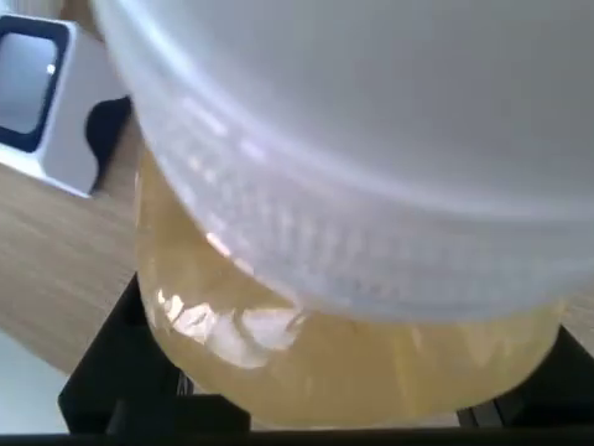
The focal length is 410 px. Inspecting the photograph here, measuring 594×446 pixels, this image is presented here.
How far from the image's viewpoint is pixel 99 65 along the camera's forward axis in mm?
271

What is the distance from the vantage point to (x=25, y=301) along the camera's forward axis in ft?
0.96

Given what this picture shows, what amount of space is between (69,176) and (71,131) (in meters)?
0.03

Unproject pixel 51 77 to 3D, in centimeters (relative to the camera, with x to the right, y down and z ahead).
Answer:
(-16.4, -9.7, 25.6)

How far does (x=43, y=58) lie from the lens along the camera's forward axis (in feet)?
0.86

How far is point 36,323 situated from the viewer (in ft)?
0.93

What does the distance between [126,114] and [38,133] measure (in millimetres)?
67

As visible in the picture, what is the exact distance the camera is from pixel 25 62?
0.876 feet

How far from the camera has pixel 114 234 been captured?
285 millimetres

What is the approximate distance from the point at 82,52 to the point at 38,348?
209mm

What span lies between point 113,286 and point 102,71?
151mm

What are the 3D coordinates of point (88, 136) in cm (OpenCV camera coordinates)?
(-15.0, -6.2, 27.9)

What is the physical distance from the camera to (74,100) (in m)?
0.26

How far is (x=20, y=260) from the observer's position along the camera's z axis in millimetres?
303

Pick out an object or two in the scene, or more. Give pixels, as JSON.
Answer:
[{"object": "bottle", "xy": [348, 309]}]
